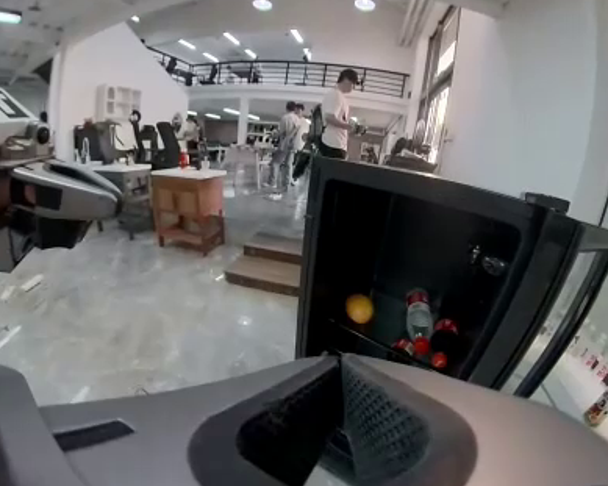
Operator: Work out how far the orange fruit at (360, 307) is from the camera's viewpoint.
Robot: 0.56 meters
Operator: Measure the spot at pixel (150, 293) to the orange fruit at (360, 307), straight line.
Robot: 1.86 meters
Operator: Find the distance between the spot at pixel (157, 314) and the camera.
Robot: 1.56 meters
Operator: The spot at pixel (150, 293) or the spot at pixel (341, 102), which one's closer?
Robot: the spot at pixel (150, 293)
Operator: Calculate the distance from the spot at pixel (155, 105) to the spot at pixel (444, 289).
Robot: 7.02 meters
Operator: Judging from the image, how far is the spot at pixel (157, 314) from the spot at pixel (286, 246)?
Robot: 1.36 meters
